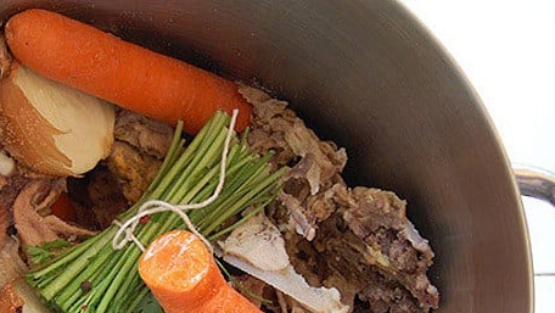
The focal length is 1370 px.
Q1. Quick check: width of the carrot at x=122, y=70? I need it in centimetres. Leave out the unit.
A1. 2.6

